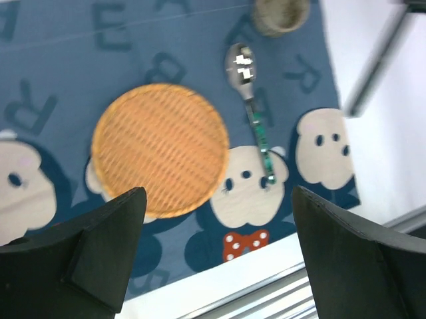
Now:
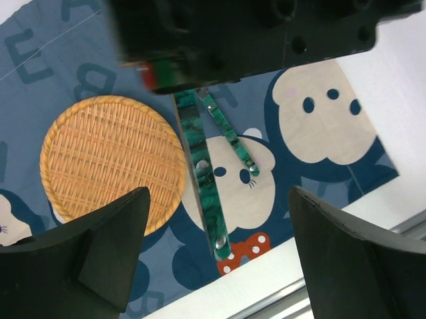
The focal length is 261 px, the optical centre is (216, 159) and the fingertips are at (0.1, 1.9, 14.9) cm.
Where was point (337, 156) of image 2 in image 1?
[327, 182]
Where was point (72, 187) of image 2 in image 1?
[118, 157]
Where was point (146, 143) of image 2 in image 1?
[198, 136]
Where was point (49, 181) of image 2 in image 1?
[99, 146]
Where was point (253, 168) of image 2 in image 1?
[273, 177]
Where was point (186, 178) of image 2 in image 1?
[224, 173]
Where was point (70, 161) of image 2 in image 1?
[123, 134]
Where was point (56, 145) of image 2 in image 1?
[117, 115]
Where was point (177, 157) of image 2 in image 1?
[222, 154]
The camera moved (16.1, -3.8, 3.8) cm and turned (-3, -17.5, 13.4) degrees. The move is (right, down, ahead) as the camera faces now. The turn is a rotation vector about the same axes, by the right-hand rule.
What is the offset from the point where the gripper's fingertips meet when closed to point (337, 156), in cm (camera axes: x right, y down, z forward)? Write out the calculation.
In image 1: (327, 182)
Lens distortion: small
Corrected for the turn = (327, 182) rotated by (3, 17.5, -13.4) degrees = (440, 129)
Shift in x = 440 − 337 = 103 px
Pixels from centre = 440 − 216 = 224 px
Depth = (focal length × move right − pixels from centre × move ahead) ÷ shift = (261 × 16.1 − 224 × 3.8) ÷ 103 = (4202.1 − 851.2) ÷ 103 = 3350.9 ÷ 103 = 32.5 cm
Right of the camera = (x − centre x) × depth ÷ focal length = (337 − 216) × 32.5 ÷ 261 = 15.1 cm
Down from the camera = (y − centre y) × depth ÷ focal length = (156 − 159) × 32.5 ÷ 261 = -0.4 cm
From the fingertips = (right, down, depth) − fingertips = (15.1, -0.4, 32.5) − (0.1, 1.9, 14.9) = (15.0, -2.3, 17.6) cm
Would closing now pinch that exact spot? no
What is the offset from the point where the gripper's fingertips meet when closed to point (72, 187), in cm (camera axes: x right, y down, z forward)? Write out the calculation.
In image 1: (118, 157)
Lens distortion: small
Corrected for the turn = (118, 157) rotated by (3, 17.5, -13.4) degrees = (202, 156)
Shift in x = 202 − 72 = 130 px
Pixels from centre = 202 − 216 = -14 px
Depth = (focal length × move right − pixels from centre × move ahead) ÷ shift = (261 × 16.1 − (-14) × 3.8) ÷ 130 = (4202.1 − (-53.2)) ÷ 130 = 4255.3 ÷ 130 = 32.7 cm
Right of the camera ≈ -18.3 cm
Down from the camera ≈ 3.4 cm
From the fingertips = (right, down, depth) − fingertips = (-18.3, 3.4, 32.7) − (0.1, 1.9, 14.9) = (-18.4, 1.5, 17.8) cm
Would closing now pinch that exact spot? no
